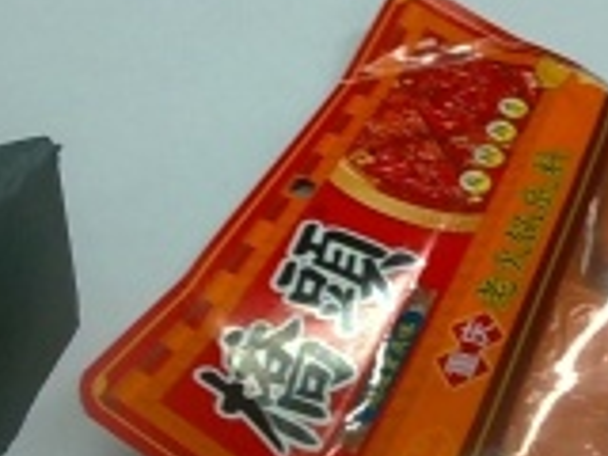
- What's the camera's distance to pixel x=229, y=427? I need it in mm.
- about 184 mm
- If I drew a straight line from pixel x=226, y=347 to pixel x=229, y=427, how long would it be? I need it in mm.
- about 23 mm
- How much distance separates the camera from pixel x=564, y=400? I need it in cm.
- about 18.2 cm
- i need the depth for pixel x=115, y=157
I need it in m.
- about 0.256 m
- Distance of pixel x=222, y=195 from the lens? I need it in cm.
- about 24.6 cm
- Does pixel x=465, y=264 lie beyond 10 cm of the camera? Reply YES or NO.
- YES
